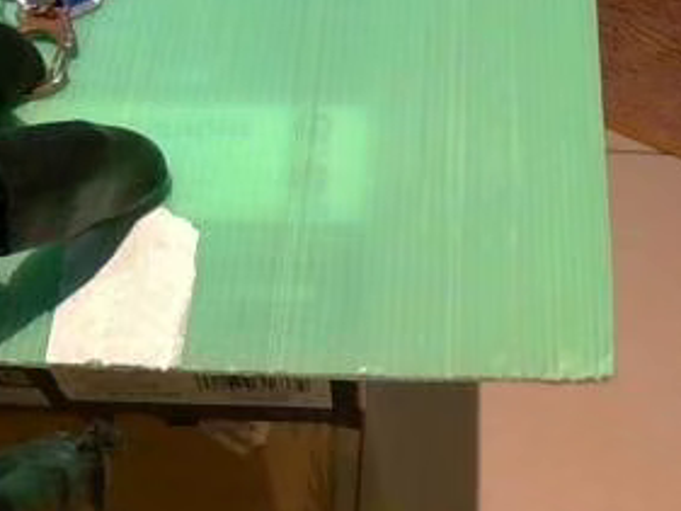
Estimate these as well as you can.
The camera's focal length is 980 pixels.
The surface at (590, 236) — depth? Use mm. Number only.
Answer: 268
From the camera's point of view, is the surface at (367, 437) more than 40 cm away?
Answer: yes
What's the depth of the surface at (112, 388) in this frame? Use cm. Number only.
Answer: 26.8
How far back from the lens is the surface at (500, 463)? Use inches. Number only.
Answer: 31.9
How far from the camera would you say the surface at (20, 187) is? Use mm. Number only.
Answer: 208
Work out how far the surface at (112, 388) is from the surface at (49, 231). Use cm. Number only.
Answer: 6.0
